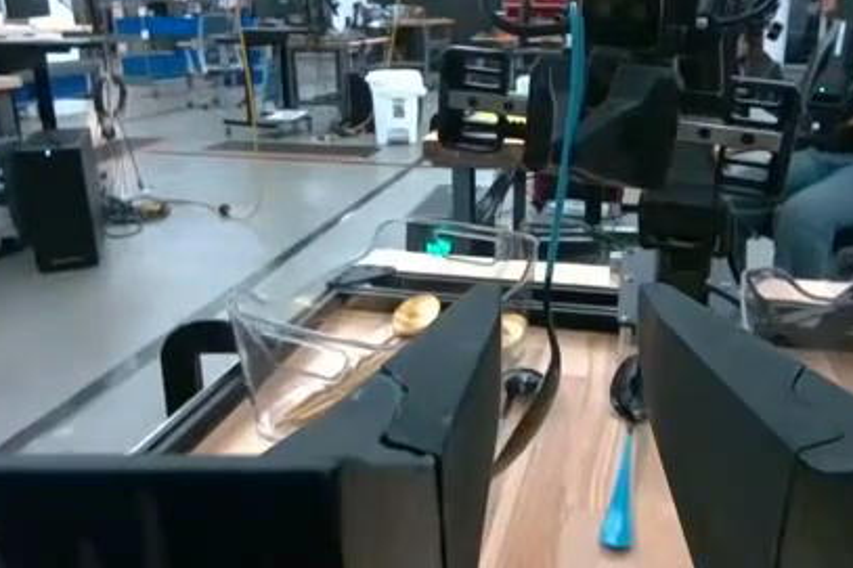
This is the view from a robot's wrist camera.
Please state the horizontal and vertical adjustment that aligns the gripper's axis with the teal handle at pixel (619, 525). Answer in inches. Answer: Right by 2.2in, down by 11.3in
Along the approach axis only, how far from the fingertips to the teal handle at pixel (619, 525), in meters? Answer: Approximately 0.236m
